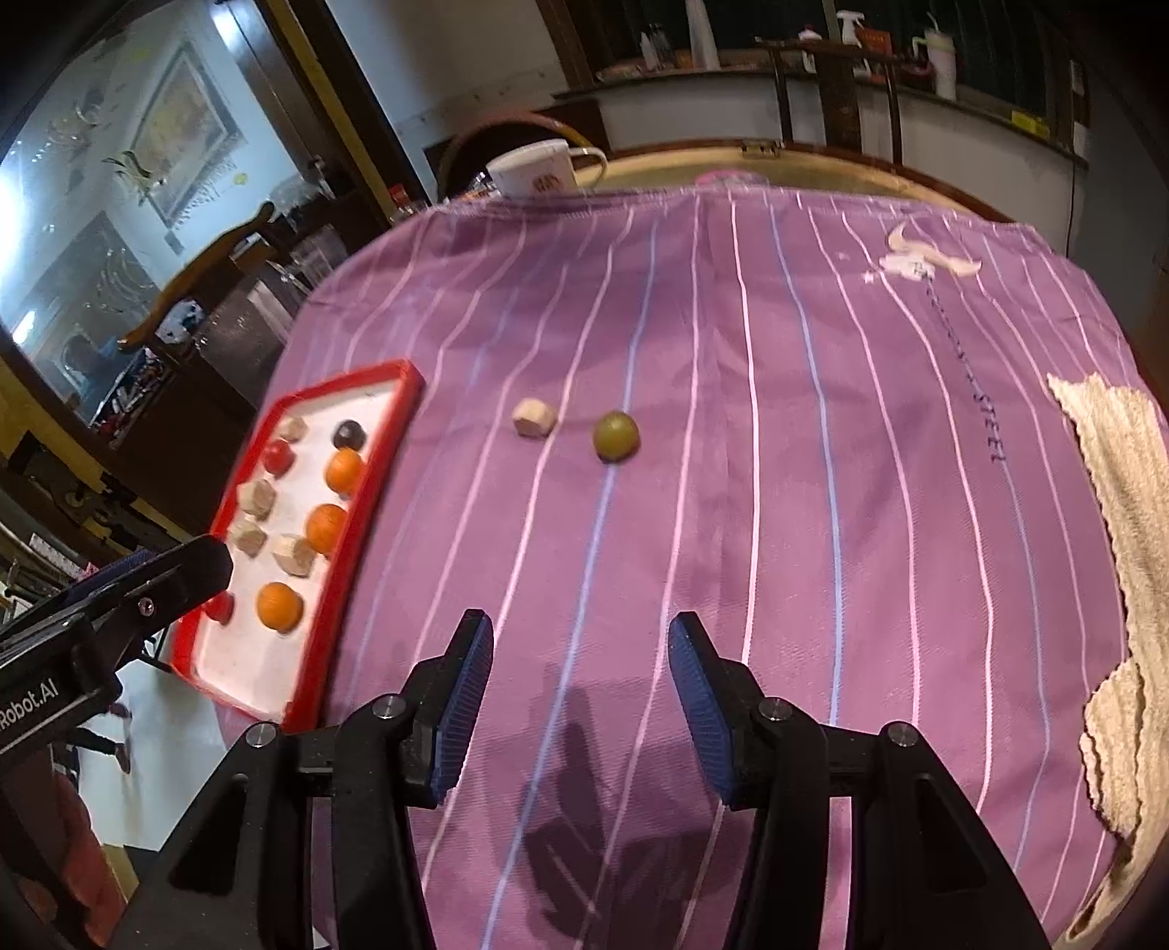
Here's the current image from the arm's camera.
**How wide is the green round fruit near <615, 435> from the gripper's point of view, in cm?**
Approximately 2.7 centimeters.

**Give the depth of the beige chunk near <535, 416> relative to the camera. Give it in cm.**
About 27.4 centimeters from the camera.

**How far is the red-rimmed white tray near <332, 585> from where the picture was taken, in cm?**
Roughly 24.3 centimeters from the viewpoint.

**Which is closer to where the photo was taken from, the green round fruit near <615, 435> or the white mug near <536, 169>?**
The nearer one is the green round fruit.

